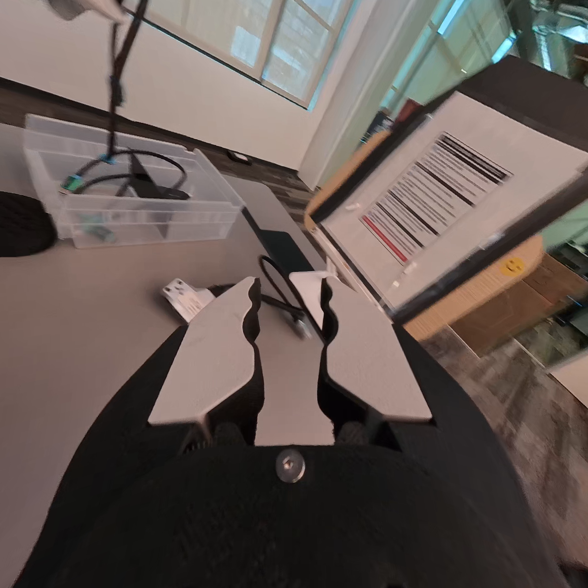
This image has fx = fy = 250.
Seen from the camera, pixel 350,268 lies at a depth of 44.1 centimetres.
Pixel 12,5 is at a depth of 157.3 centimetres.
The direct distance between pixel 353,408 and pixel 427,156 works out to 45.9 centimetres.
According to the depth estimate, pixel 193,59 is 219.6 centimetres from the camera.
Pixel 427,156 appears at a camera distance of 39.5 centimetres.
